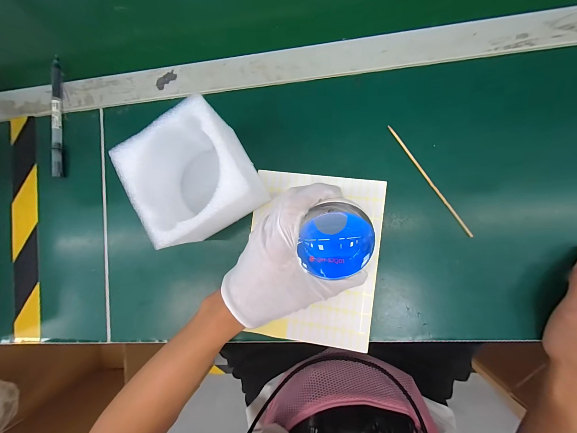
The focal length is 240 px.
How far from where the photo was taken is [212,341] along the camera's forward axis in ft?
0.782

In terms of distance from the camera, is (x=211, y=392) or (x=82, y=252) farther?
(x=211, y=392)

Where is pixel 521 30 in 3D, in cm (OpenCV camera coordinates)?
(25.3, -20.2, 26.5)

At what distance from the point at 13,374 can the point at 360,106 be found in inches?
52.63

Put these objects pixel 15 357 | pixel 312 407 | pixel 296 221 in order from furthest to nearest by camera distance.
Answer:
pixel 15 357 > pixel 312 407 > pixel 296 221

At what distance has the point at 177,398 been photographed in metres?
0.261

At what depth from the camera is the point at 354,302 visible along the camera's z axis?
0.273 metres

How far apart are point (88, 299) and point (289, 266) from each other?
1.208 feet

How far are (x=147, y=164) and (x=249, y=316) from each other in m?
0.169

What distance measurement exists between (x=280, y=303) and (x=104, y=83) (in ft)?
1.199

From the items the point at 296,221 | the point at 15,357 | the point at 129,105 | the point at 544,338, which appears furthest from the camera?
the point at 15,357

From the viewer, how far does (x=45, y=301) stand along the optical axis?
1.099ft

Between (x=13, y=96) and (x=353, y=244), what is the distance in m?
0.493

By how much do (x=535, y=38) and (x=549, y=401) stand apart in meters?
0.383

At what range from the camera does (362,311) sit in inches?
10.69

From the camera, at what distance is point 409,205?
0.272 meters

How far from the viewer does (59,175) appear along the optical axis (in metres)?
0.321

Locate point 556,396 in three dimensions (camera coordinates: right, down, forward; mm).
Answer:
(268, 180, 244)

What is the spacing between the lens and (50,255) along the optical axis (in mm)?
339

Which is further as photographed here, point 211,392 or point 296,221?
point 211,392

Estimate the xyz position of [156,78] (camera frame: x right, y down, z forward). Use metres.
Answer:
(-0.170, -0.178, 0.313)

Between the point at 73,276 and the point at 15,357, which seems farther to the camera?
the point at 15,357

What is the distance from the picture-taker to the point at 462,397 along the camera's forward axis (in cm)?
93.6
